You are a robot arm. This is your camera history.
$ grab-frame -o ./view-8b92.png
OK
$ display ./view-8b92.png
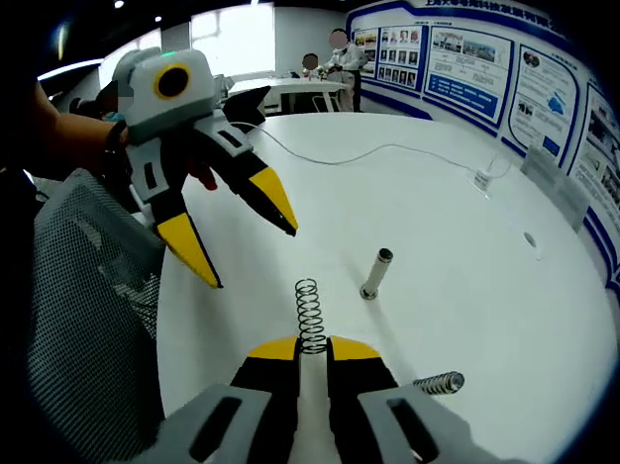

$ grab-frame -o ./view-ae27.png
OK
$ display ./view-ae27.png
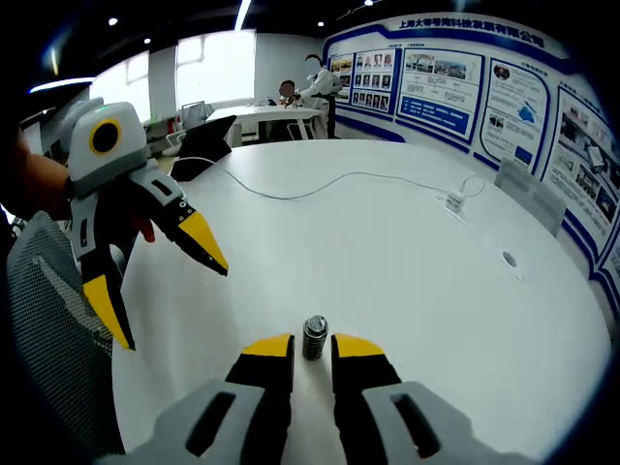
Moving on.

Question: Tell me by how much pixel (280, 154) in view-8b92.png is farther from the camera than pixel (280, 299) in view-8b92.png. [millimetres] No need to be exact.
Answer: About 210 mm further away.

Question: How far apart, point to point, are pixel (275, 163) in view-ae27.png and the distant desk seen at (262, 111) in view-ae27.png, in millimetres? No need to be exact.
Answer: Just about 1767 mm.

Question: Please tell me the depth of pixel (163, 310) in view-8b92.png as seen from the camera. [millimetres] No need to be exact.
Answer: 164 mm or so.

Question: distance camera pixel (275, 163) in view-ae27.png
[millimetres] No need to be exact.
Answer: Maybe 477 mm.

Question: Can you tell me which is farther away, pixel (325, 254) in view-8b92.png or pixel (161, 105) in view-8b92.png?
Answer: Pixel (325, 254) in view-8b92.png is more distant.

